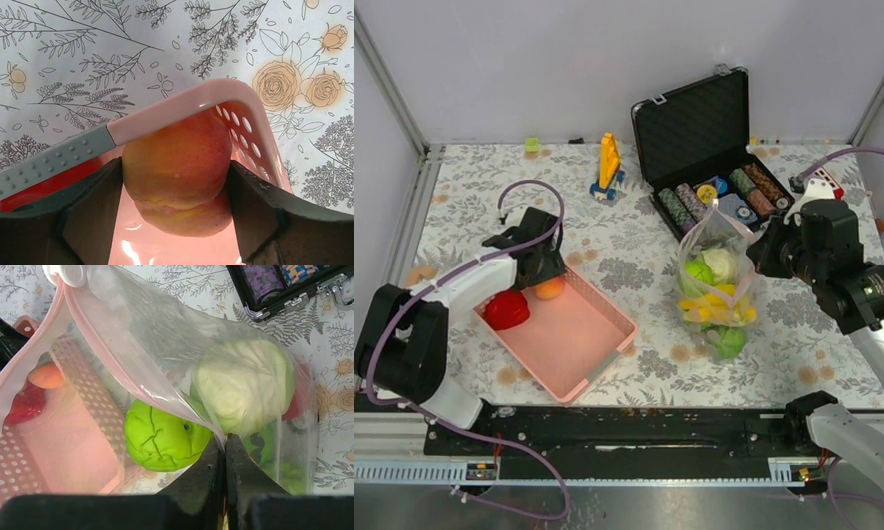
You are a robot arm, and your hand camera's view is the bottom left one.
Input: Please report the distance between the lens and the green fruit at (161, 439).
Output: Approx. 22.3 cm
Input: How far does the camera sit from the spot at pixel (172, 517)?
Output: Approx. 3.5 cm
Input: what depth is the spot at pixel (71, 456) at
Output: Approx. 50.7 cm
Input: How far is the spot at pixel (353, 468) located from the green fruit at (161, 439)?
Output: Approx. 24.8 cm
Input: Who's farther from the camera here, the spot at pixel (137, 486) or the spot at pixel (306, 303)?
Output: The spot at pixel (137, 486)
